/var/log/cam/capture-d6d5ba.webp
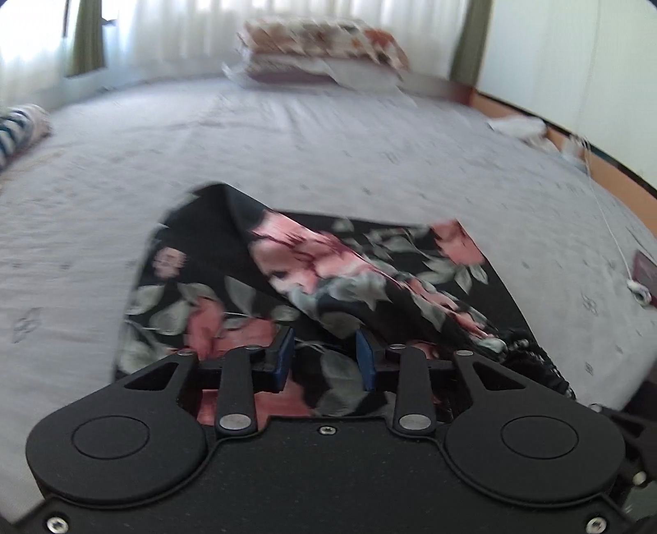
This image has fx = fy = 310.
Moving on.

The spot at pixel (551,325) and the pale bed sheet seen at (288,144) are 49.5 cm apart.
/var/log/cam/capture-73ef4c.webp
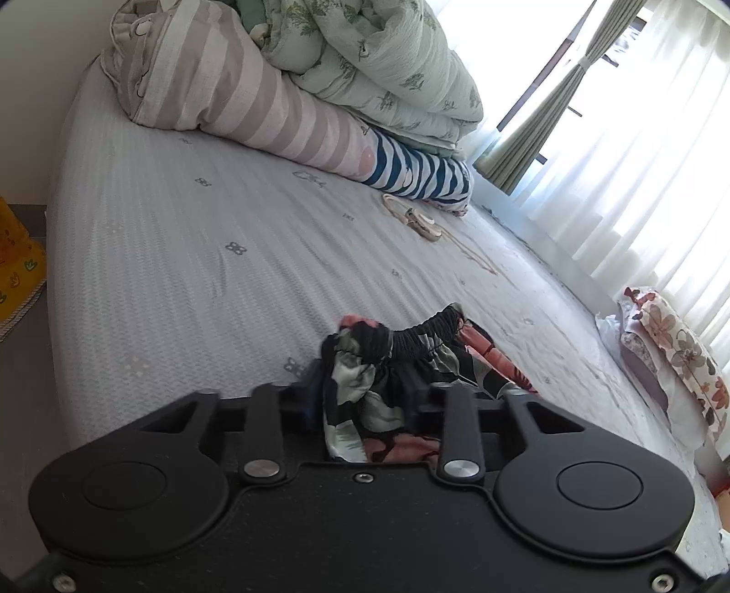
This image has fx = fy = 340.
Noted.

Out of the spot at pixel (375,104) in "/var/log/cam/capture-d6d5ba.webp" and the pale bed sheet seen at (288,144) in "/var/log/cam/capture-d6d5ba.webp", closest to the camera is the pale bed sheet seen at (288,144) in "/var/log/cam/capture-d6d5ba.webp".
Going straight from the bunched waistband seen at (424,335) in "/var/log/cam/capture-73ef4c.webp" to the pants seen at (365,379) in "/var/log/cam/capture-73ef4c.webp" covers 6.3 cm.
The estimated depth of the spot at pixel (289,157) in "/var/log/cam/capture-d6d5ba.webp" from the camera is 47.7 cm.
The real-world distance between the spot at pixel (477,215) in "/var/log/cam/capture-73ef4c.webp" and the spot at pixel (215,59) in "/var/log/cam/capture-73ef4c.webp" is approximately 121.0 cm.
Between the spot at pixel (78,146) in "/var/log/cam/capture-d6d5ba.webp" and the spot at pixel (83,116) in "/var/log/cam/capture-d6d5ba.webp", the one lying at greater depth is the spot at pixel (83,116) in "/var/log/cam/capture-d6d5ba.webp".
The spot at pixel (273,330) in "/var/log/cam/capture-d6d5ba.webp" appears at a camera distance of 18.3 cm.
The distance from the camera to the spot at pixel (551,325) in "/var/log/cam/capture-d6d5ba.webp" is 24.6 cm.
